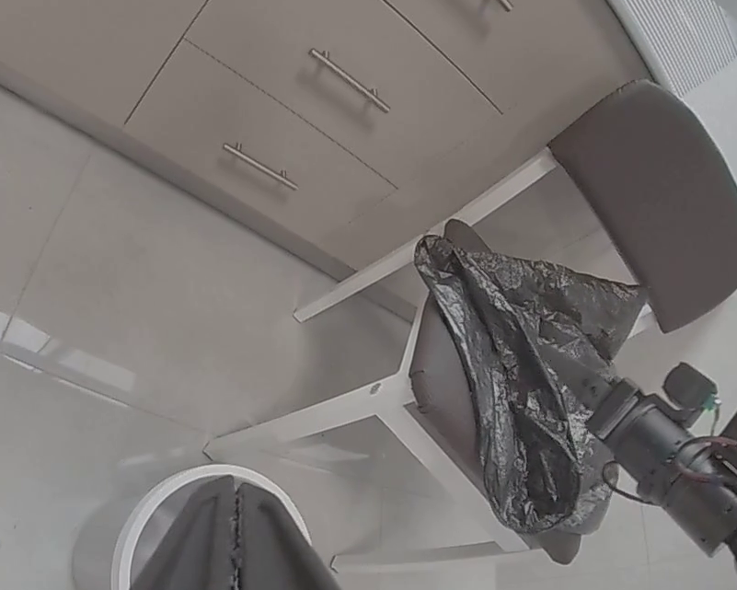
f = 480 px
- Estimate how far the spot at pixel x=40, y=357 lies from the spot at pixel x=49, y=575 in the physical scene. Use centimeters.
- 30.5cm
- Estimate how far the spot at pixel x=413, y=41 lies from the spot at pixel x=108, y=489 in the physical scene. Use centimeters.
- 76.3cm
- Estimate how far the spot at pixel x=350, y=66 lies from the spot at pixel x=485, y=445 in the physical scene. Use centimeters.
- 51.9cm
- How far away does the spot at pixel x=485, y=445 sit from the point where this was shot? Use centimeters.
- 48.8cm
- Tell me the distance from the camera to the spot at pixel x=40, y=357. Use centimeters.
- 57.1cm
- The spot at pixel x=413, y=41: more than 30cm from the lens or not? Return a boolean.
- true
